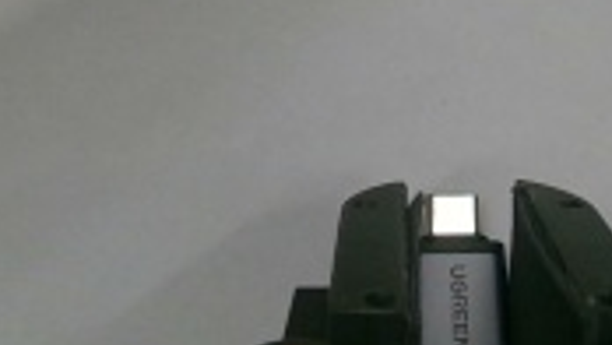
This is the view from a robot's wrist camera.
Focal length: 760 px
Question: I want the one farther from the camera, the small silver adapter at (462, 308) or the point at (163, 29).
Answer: the point at (163, 29)

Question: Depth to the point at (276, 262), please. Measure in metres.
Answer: ~0.113 metres

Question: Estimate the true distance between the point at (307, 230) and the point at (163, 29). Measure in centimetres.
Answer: ~4.4 centimetres

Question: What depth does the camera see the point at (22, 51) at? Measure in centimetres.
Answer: ~13.1 centimetres

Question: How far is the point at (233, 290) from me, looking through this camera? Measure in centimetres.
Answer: ~11.2 centimetres

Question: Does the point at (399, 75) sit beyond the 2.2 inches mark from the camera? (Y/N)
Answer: Y

